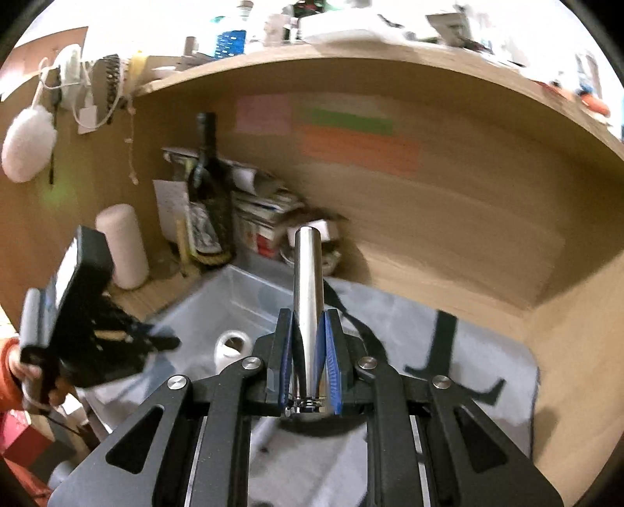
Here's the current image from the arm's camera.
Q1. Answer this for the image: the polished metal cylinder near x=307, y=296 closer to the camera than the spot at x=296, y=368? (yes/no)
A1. no

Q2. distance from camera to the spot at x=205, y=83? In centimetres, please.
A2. approximately 26.1 cm

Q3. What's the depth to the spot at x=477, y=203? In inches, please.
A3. approximately 12.3 in

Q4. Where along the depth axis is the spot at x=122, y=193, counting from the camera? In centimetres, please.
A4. approximately 35.1 cm

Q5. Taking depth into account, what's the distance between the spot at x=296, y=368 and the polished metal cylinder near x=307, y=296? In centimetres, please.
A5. approximately 3.8 cm

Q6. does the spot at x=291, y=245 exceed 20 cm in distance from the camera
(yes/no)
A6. yes

